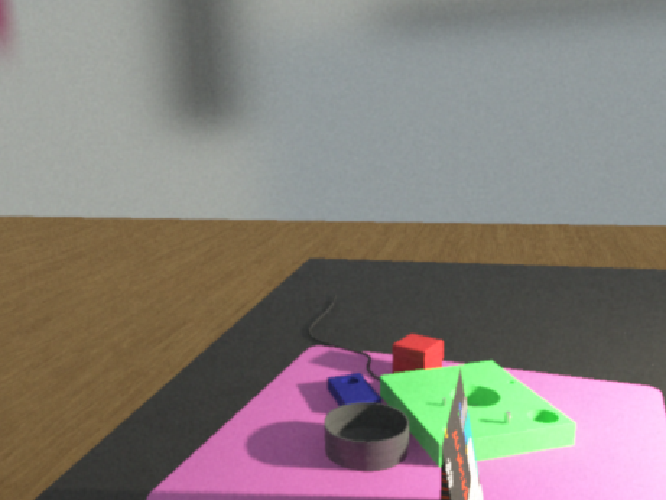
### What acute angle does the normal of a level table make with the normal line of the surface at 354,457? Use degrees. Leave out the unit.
90

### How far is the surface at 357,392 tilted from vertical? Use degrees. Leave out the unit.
88

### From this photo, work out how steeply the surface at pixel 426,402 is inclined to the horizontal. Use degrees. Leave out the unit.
0

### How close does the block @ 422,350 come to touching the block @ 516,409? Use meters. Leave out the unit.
0.005

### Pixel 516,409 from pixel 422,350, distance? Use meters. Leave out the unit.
0.125

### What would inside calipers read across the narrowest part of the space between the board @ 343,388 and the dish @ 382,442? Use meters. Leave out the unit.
0.026

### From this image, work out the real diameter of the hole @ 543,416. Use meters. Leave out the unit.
0.026

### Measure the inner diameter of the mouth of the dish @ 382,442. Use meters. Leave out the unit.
0.071

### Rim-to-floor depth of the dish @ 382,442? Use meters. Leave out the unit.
0.025

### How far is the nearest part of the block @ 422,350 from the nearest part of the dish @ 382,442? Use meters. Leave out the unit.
0.108

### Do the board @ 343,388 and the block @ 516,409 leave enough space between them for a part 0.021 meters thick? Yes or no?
No

